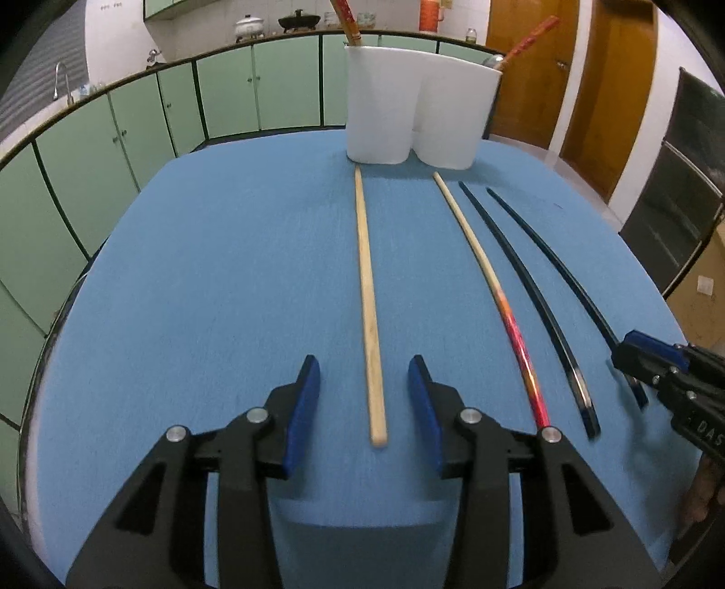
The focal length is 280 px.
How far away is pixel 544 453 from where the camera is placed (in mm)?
57

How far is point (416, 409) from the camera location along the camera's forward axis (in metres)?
0.11

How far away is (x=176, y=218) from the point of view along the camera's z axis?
200 mm

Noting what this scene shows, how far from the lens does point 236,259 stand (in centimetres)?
16.7

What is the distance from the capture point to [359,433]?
4.16 inches

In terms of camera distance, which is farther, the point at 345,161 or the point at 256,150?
the point at 256,150

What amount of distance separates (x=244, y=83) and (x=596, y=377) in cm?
219.7

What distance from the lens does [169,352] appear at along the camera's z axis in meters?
0.12

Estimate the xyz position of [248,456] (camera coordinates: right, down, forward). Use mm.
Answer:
(-31, 43, 61)

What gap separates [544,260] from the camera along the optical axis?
0.18 metres

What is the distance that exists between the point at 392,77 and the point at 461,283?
18.6cm

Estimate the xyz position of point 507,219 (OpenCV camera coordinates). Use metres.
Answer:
(0.124, -0.067, 0.210)

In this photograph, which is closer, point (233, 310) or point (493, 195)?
point (233, 310)

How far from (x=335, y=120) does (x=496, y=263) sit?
6.357ft

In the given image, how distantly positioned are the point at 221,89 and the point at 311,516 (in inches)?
89.15

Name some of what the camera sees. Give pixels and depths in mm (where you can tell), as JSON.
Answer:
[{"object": "black chopstick", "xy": [525, 281], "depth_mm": 161}, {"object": "sink tap", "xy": [70, 99]}, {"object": "plain wooden chopstick", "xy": [369, 295], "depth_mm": 148}, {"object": "blue tablecloth", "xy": [204, 271], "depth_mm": 160}, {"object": "white twin-cup holder", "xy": [408, 104], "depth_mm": 210}]

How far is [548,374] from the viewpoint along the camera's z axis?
12.1cm

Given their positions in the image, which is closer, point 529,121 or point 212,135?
point 212,135
